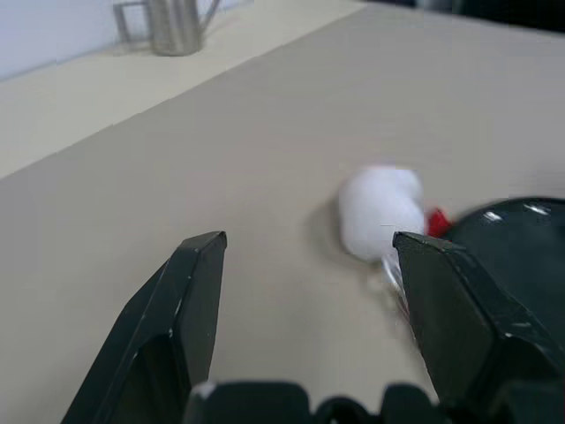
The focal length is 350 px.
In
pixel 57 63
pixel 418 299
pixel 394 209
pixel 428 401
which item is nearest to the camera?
pixel 428 401

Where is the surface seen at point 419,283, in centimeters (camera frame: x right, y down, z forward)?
(3.4, 1.8, 8.7)

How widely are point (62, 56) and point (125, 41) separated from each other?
9.4cm

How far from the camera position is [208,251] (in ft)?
0.268

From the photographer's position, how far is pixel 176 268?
72mm

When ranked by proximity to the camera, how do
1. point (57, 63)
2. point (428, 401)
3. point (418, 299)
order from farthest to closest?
point (57, 63) > point (418, 299) > point (428, 401)

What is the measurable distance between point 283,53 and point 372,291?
1.349 feet

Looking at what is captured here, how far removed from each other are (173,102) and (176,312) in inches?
15.15

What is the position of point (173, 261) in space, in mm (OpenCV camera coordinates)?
(-23, 10, 74)

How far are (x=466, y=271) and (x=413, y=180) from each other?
16.8 cm

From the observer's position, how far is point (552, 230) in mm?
229

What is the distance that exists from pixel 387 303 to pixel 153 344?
16.9 centimetres

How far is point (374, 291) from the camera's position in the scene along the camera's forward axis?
0.211 metres

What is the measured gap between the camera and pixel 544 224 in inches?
9.14

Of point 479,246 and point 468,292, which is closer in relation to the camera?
point 468,292

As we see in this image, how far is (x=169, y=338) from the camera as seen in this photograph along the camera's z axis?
0.061m

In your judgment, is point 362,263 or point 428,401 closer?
point 428,401

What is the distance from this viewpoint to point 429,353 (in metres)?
0.079

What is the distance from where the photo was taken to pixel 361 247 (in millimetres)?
213

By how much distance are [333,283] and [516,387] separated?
16.1 centimetres

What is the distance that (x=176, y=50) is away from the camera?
50.9 centimetres

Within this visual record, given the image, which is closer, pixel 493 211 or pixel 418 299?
pixel 418 299

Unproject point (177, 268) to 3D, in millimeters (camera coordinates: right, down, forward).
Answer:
(-22, 11, 72)
